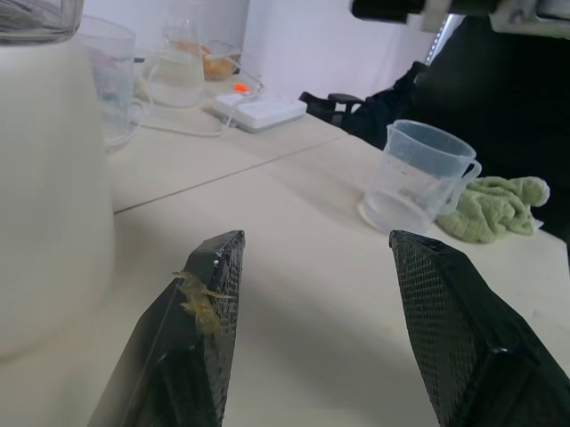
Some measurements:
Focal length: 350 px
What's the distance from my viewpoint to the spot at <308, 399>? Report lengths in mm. 198
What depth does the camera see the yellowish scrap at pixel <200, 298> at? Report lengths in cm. 6.4
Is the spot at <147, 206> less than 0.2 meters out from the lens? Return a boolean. false
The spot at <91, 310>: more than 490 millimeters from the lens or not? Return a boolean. false
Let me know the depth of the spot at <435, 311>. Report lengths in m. 0.074
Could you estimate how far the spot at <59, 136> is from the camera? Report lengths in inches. 5.7
